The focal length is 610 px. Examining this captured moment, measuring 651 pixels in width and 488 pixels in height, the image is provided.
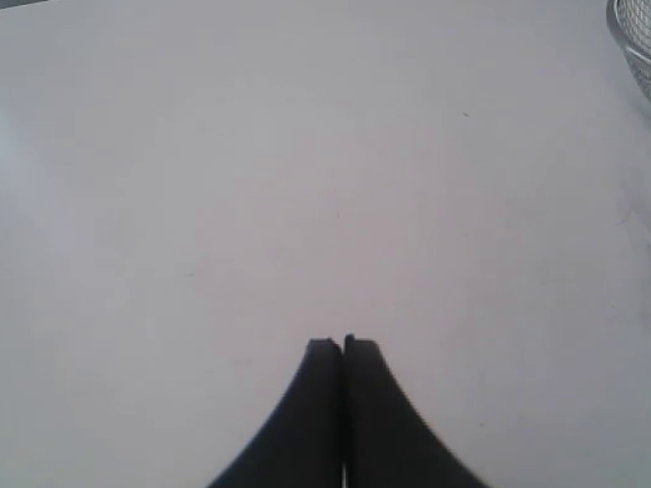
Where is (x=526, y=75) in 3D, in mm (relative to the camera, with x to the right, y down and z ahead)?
(139, -117, 424)

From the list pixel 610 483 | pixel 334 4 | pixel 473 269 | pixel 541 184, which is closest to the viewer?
pixel 610 483

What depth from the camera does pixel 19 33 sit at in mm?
594

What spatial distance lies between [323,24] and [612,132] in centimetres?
26.6

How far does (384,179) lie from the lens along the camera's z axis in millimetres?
360

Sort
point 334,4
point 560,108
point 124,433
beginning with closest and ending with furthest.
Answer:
1. point 124,433
2. point 560,108
3. point 334,4

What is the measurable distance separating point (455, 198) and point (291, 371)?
13.7 cm

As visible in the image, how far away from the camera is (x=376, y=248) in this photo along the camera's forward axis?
1.046 ft

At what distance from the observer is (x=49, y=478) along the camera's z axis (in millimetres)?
249

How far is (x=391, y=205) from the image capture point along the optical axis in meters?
0.342

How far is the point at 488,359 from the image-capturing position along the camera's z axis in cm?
26.3

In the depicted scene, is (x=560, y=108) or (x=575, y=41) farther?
(x=575, y=41)

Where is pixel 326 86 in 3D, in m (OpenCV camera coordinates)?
(0.000, -0.115, 0.447)

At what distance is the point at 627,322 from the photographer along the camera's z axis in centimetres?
26.8

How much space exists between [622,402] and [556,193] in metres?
0.127

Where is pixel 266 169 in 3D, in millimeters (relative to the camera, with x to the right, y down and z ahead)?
(-37, -46, 381)

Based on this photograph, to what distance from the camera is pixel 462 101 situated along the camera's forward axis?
0.409m

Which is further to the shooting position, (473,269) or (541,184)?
(541,184)

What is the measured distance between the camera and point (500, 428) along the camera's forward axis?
240 millimetres

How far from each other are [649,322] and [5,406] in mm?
281

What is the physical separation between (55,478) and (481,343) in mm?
181
